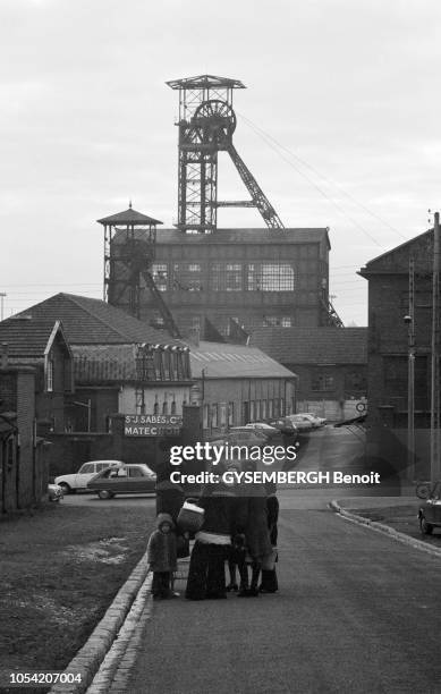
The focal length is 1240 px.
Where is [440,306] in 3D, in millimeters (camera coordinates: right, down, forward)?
(9855, -1803, 55781)

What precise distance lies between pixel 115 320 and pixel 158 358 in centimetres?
394

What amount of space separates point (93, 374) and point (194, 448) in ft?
67.9

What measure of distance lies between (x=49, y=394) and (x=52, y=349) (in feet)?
7.40

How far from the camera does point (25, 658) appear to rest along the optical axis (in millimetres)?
10531

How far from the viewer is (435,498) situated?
3005 cm

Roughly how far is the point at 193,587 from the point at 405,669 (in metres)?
5.58

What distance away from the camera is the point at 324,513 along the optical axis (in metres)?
40.7

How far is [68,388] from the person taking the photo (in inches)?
2576

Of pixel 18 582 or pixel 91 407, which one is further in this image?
pixel 91 407

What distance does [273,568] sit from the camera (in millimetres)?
16297

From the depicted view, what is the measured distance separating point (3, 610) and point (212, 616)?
2.35 meters

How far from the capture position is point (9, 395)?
39844 mm

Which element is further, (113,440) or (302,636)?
(113,440)

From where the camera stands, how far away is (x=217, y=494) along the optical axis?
52.0ft

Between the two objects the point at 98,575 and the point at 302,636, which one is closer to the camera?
the point at 302,636

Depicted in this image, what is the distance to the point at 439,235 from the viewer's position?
55.5 meters

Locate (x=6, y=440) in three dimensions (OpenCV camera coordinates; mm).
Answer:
(-6412, 2799, 37250)

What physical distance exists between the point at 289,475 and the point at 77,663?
52173 millimetres

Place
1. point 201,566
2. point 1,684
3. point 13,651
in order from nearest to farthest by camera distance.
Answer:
point 1,684, point 13,651, point 201,566

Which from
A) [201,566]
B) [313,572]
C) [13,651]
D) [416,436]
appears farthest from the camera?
[416,436]

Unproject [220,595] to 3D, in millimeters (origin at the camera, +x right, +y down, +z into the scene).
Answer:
(0, 3152, 15766)

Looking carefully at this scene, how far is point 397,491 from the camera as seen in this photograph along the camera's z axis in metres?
54.5
